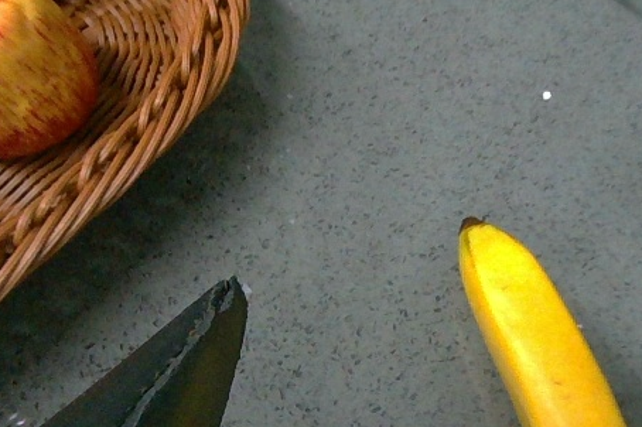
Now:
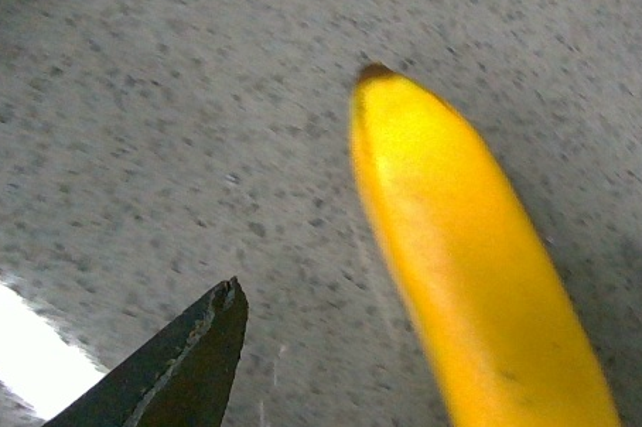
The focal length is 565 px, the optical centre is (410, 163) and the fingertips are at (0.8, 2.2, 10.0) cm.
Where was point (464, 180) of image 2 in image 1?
[528, 278]
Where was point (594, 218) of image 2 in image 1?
[605, 311]
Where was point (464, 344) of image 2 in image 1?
[529, 367]
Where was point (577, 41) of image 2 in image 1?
[588, 202]
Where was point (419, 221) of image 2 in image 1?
[502, 300]
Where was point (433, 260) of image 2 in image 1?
[511, 321]
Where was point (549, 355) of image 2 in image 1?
[579, 372]
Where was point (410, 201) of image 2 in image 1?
[497, 289]
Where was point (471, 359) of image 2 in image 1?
[533, 376]
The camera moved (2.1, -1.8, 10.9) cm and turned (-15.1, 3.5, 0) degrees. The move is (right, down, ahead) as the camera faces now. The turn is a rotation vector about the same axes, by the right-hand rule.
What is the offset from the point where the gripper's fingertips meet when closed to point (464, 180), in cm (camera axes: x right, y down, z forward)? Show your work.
Match in image 1: (528, 278)
Lens distortion: small
Corrected for the turn = (528, 278) rotated by (15.1, -3.5, 0) degrees = (490, 127)
Shift in y = 127 - 180 = -53 px
Pixels from centre = 127 - 163 = -36 px
Depth = (focal length * move down - pixels from centre * move ahead) / shift = (565 * (-1.8) - (-36) * 10.9) / (-53) = (-1017 - (-392.4)) / (-53) = -624.6 / (-53) = 11.8 cm
Right of the camera = (x - centre x) * depth / focal length = (464 - 410) * 11.8 / 565 = 1.1 cm
Down from the camera = (y - centre y) * depth / focal length = (180 - 163) * 11.8 / 565 = 0.4 cm
From the fingertips = (right, down, depth) - fingertips = (1.1, 0.4, 11.8) - (0.8, 2.2, 10.0) = (0.3, -1.8, 1.8) cm
Between the fingers? no
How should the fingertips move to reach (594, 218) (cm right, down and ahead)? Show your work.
Match in image 1: (605, 311)
Lens distortion: small
Corrected for the turn = (605, 311) rotated by (15.1, -3.5, 0) degrees = (561, 158)
Shift in y = 158 - 218 = -60 px
Pixels from centre = 158 - 163 = -5 px
Depth = (focal length * move down - pixels from centre * move ahead) / shift = (565 * (-1.8) - (-5) * 10.9) / (-60) = (-1017 - (-54.5)) / (-60) = -962.5 / (-60) = 16.0 cm
Right of the camera = (x - centre x) * depth / focal length = (594 - 410) * 16.0 / 565 = 5.2 cm
Down from the camera = (y - centre y) * depth / focal length = (218 - 163) * 16.0 / 565 = 1.6 cm
From the fingertips = (right, down, depth) - fingertips = (5.2, 1.6, 16.0) - (0.8, 2.2, 10.0) = (4.4, -0.6, 6.0) cm
Between the fingers? no
